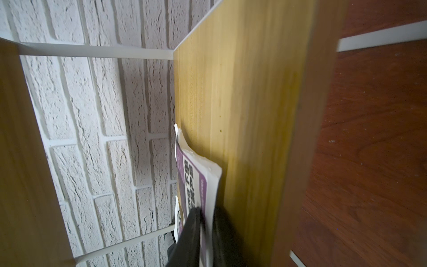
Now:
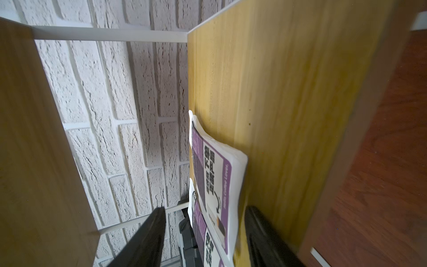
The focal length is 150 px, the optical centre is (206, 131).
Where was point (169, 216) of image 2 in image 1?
[159, 241]
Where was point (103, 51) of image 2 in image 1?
[95, 69]
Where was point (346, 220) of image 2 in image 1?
[341, 239]
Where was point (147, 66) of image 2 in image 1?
[138, 84]
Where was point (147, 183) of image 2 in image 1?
[136, 204]
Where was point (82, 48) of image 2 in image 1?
[74, 66]
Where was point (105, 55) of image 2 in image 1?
[96, 73]
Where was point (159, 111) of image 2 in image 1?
[149, 128]
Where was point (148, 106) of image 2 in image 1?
[138, 122]
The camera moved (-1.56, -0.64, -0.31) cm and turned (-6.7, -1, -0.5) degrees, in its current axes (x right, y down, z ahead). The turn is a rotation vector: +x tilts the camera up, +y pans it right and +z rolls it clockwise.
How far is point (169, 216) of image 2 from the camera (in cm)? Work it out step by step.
Same point in image 1: (159, 241)
Lens distortion: small, but non-square pixels can throw off triangulation
Estimated depth ≈ 51.8 cm
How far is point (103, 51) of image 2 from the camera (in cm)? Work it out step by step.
Same point in image 1: (95, 69)
Lens distortion: small, but non-square pixels can throw off triangulation
Estimated depth ≈ 26.7 cm
